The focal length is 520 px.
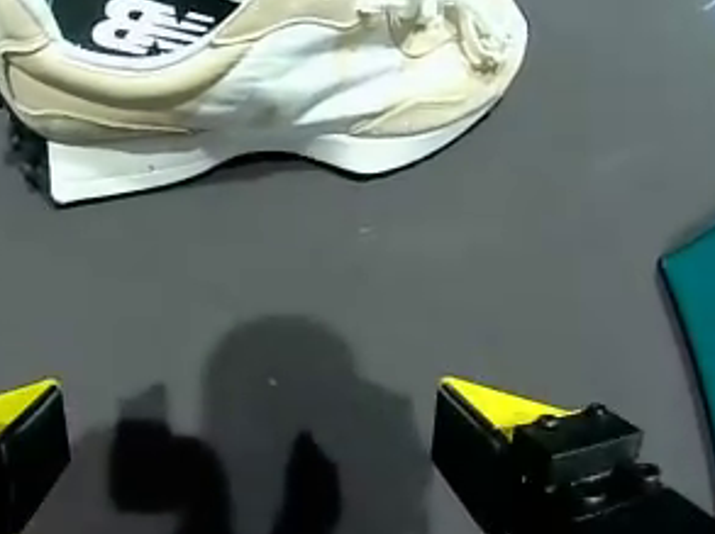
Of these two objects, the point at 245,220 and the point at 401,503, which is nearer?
the point at 401,503

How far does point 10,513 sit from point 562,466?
0.095 meters

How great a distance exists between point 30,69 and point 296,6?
0.333 feet

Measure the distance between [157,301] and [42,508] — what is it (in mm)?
110

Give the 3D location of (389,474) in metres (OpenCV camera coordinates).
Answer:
(0.018, 0.095, 0.225)

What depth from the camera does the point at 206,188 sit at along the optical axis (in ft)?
0.797

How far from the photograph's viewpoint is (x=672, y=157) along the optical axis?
1.164 ft

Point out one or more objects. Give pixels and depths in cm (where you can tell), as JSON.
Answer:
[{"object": "laces", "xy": [435, 13]}, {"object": "dark insole", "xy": [132, 23], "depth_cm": 18.1}]

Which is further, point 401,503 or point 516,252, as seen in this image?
point 516,252

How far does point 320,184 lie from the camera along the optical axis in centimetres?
26.1

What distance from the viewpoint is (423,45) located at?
0.230 m

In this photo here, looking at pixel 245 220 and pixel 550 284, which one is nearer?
pixel 245 220

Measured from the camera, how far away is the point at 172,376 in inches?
8.33

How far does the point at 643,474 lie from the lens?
74 mm

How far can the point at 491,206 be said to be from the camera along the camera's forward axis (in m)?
0.286

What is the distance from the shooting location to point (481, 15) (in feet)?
0.789

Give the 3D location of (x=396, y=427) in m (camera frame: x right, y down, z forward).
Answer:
(0.020, 0.074, 0.233)

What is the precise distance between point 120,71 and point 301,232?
11.8cm
